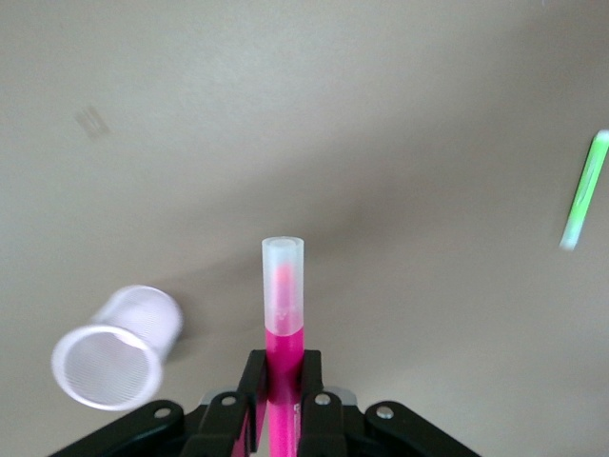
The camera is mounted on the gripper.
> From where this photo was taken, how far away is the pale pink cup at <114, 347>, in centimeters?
I'd say 41.5 cm.
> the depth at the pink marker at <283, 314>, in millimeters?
About 141 mm from the camera.
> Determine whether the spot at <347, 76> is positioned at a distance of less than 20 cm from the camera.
nope
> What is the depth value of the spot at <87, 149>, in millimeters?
I'd say 369 mm.
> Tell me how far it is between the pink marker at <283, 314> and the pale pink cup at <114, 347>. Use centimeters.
It's about 35.8 cm.
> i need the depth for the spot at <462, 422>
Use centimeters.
Approximately 50.7 cm.
